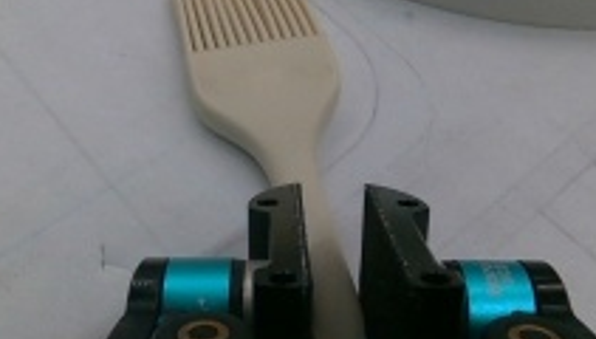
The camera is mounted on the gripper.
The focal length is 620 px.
nearest to cam (the spot at column 329, row 204|the spot at column 439, row 122) = spot at column 329, row 204
nearest to cam (the spot at column 577, row 165|the spot at column 292, row 298) = spot at column 292, row 298
nearest to cam (the spot at column 314, row 43|the spot at column 272, row 337) = spot at column 272, row 337
the brush at column 264, row 72 depth value (inches) = 5
range to the spot at column 122, row 185 (inches) = 5
